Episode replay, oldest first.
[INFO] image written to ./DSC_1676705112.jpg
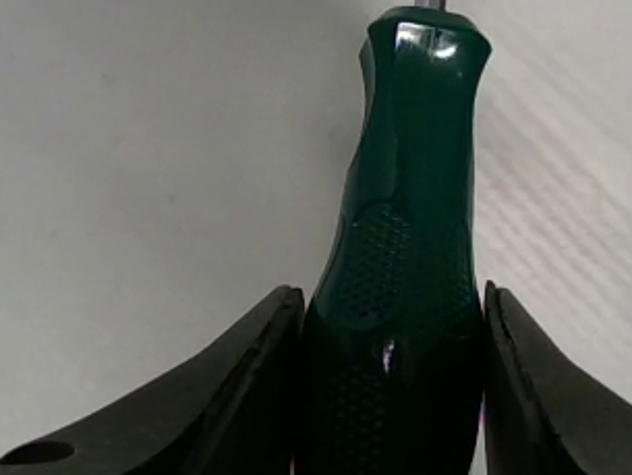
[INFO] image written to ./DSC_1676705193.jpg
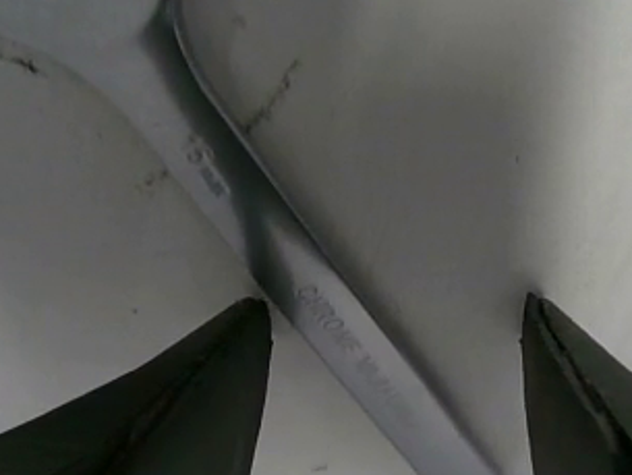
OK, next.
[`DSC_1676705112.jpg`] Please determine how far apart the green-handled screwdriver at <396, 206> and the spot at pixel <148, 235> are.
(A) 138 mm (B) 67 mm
A
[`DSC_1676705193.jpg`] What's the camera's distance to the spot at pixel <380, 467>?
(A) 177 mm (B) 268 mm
A
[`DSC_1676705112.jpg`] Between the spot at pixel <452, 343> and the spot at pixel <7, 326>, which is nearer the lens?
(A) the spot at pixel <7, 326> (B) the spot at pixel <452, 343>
B
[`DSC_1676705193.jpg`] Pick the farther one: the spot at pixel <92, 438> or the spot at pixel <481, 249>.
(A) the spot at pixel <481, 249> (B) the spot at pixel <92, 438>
A
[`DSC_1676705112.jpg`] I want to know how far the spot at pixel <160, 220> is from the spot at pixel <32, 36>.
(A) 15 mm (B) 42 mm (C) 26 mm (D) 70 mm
D
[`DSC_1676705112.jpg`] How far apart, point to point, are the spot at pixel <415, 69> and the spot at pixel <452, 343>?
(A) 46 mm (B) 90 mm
A
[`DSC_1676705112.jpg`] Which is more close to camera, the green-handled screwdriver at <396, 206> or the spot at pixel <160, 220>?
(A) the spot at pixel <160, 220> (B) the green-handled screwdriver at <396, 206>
B
